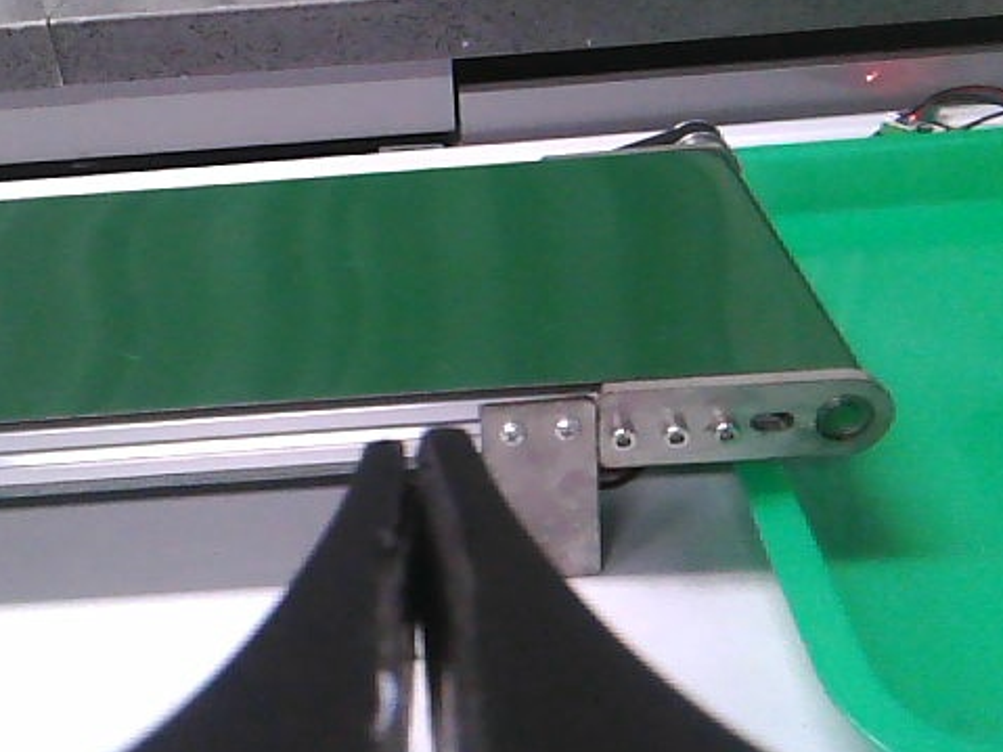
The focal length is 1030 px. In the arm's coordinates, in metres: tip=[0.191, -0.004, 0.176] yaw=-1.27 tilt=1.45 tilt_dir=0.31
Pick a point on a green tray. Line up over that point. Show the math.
Green tray: at (918, 384)
Spot straight below the gripper: below the picture
Gap right in the picture ≈ 0.174 m
Gap up in the picture ≈ 0.228 m
Picture right, in the arm's axes = (cos(yaw), sin(yaw)) = (cos(-1.27), sin(-1.27)) = (0.296, -0.955)
Picture up, in the arm's axes = (-sin(yaw), cos(yaw)) = (0.955, 0.296)
Move = gap right × picture right + gap up × picture up = 0.174 × (0.296, -0.955) + 0.228 × (0.955, 0.296) = (0.269, -0.099) m
Goal = tip + move = (0.191, -0.004) + (0.269, -0.099) = (0.460, -0.103) m
Distance to move = √(0.269² + (-0.099)²) = 0.287 m
Lined up before the move (within 0.02 m)? 0.287 ≥ 0.02, so no
